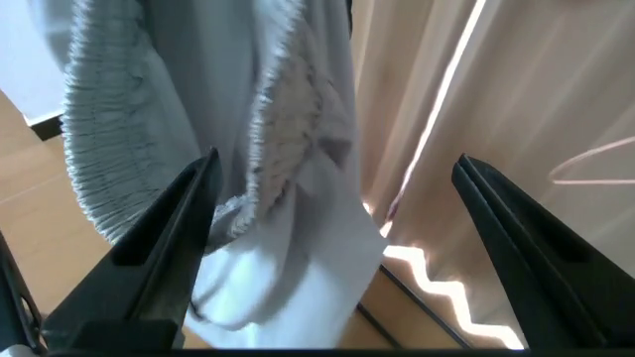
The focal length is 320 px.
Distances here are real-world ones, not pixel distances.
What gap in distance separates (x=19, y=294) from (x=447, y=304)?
1.116 meters

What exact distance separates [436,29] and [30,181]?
6.010 ft

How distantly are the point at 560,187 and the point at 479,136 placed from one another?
192 millimetres

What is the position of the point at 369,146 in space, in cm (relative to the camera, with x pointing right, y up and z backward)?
(17.1, 10.4, -102.9)

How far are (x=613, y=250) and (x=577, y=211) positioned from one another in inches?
4.05

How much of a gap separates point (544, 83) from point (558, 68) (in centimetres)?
3.4

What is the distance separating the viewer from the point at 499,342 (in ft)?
3.310

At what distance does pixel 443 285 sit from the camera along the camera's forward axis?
3.691ft

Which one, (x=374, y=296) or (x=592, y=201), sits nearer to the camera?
(x=592, y=201)

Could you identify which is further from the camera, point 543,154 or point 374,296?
point 374,296

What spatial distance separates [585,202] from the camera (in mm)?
651

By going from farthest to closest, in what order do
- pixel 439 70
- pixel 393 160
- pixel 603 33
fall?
pixel 393 160 → pixel 439 70 → pixel 603 33

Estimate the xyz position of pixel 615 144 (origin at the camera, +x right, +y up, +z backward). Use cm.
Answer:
(53.0, 6.1, -56.3)

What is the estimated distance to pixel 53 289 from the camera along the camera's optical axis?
1202 millimetres

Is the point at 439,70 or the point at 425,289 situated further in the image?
the point at 425,289

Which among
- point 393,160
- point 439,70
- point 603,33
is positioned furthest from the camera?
point 393,160

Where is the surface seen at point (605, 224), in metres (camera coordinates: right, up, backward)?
(0.594, -0.094, -0.652)

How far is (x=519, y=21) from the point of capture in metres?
0.546

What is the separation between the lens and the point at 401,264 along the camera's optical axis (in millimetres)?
1174

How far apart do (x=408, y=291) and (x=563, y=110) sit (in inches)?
29.75

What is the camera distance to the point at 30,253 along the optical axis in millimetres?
1289

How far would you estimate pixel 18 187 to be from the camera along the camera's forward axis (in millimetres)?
1481

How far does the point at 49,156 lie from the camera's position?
5.226ft
